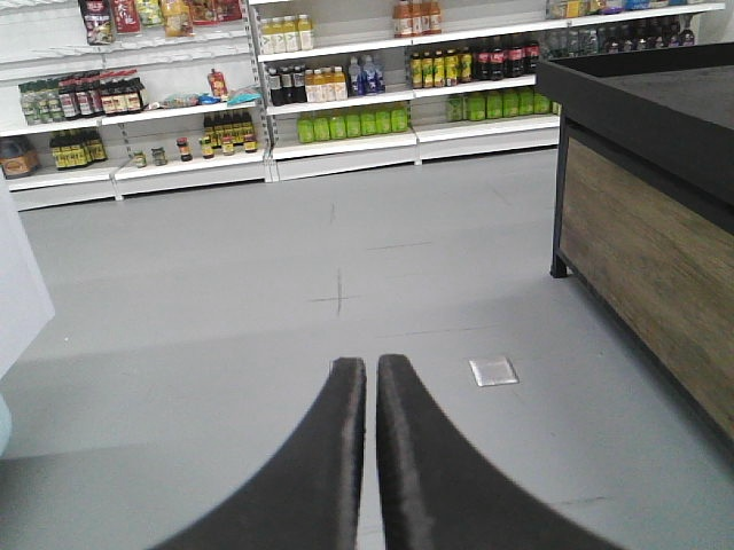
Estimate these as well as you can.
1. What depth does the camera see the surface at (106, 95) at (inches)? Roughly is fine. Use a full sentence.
From the lens, the surface at (106, 95) is about 133 inches away.
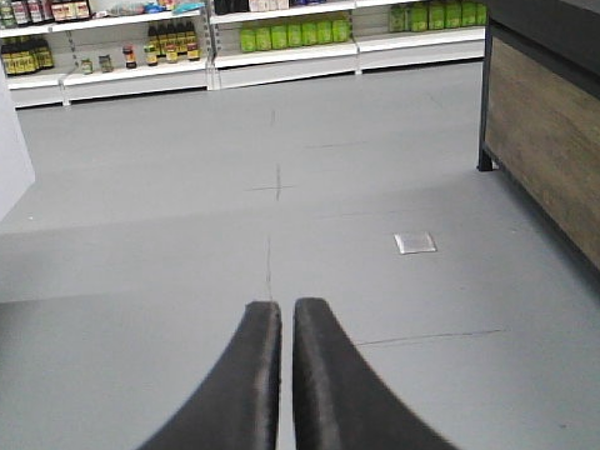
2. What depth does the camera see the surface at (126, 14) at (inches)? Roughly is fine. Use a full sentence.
From the lens, the surface at (126, 14) is about 148 inches away.
